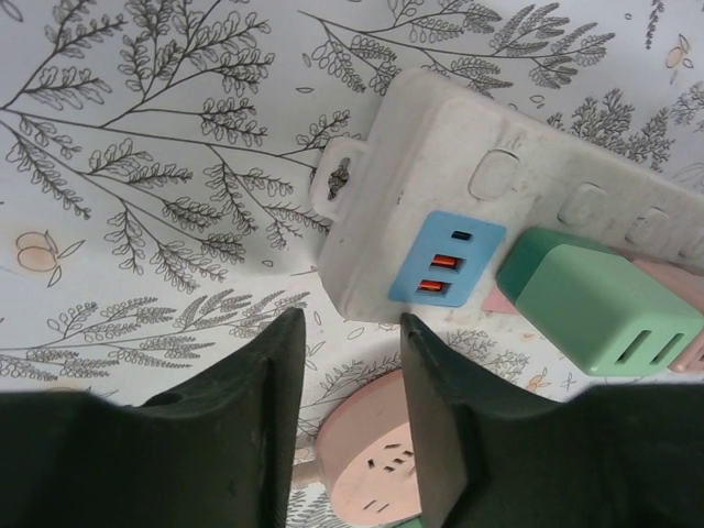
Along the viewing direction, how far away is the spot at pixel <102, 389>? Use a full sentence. In this image, the depth of the spot at pixel <102, 389> is roughly 6.3 inches.
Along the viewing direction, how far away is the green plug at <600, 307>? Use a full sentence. In this image, the depth of the green plug at <600, 307> is roughly 4.4 inches.
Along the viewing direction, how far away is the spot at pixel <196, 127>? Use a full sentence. In this image, the depth of the spot at pixel <196, 127> is roughly 4.8 inches.
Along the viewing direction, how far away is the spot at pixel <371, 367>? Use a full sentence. In this image, the depth of the spot at pixel <371, 367> is roughly 8.2 inches.
